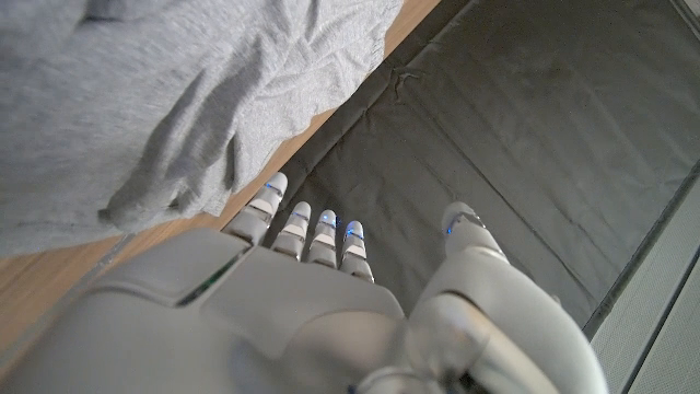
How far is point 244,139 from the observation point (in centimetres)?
24.3

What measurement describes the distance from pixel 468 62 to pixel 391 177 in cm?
36.1

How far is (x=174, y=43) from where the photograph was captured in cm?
11.8

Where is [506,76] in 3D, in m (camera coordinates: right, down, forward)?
(0.430, -0.313, 0.646)

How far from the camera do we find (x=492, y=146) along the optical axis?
0.617 meters

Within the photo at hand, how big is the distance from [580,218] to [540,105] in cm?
29.7

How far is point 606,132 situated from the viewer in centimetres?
68.7

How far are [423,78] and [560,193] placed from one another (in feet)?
1.504

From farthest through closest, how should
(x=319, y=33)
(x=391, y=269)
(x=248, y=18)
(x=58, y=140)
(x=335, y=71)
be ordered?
(x=391, y=269) → (x=335, y=71) → (x=319, y=33) → (x=248, y=18) → (x=58, y=140)

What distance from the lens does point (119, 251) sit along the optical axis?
0.251 metres

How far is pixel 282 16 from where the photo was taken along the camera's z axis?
0.554 ft

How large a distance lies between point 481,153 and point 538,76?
0.932 feet

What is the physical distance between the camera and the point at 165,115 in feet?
0.517

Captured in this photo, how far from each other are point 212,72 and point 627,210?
1.018 m

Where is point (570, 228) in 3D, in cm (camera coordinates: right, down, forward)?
(59.1, 6.1, 63.6)

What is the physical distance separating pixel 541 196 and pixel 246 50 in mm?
745

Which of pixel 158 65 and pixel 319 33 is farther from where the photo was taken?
pixel 319 33

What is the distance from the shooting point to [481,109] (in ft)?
2.042

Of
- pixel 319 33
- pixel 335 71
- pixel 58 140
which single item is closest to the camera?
pixel 58 140

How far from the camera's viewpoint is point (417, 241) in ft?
1.835

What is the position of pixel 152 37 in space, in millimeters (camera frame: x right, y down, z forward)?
(-86, -68, 108)

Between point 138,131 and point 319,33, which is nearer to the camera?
point 138,131

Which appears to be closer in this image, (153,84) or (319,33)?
(153,84)
